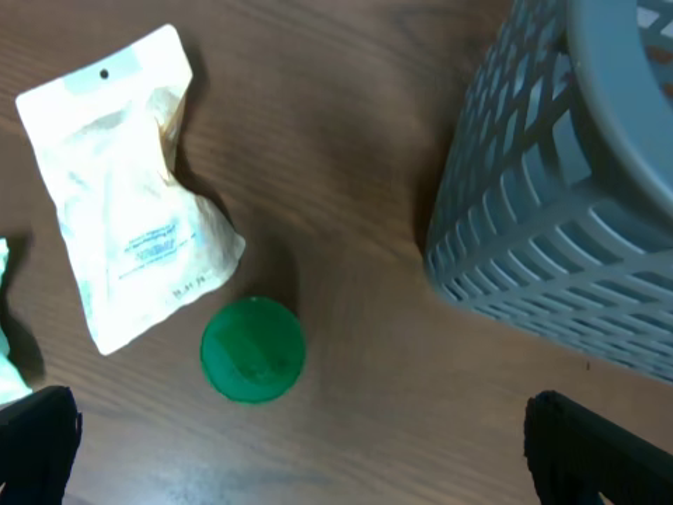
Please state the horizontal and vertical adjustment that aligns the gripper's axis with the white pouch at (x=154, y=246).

4.3 inches to the left and 2.8 inches down

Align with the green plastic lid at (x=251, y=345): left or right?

Left

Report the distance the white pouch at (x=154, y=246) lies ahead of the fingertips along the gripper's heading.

9.1 inches

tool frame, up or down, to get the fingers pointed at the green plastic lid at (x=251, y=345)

Down

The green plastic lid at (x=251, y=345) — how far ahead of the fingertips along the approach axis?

6.1 inches

